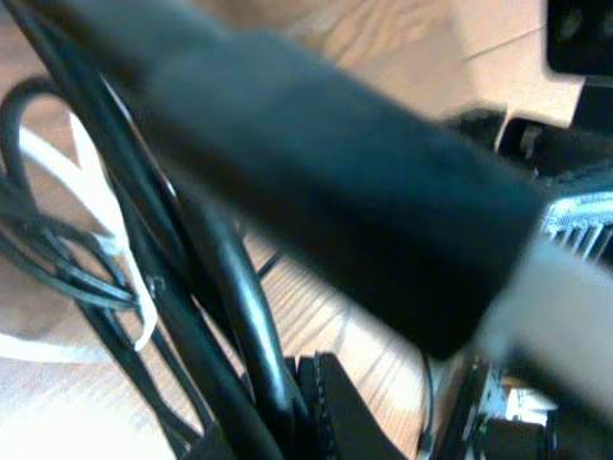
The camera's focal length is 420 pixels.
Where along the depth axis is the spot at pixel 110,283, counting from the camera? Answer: 200 mm.
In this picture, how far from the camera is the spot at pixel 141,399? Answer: 205 mm.
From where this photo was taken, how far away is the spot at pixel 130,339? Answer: 205 mm.
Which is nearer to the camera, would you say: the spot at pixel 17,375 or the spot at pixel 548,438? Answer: The spot at pixel 17,375.
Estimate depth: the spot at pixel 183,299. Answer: 79 mm.
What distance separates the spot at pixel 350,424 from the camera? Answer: 64 mm.
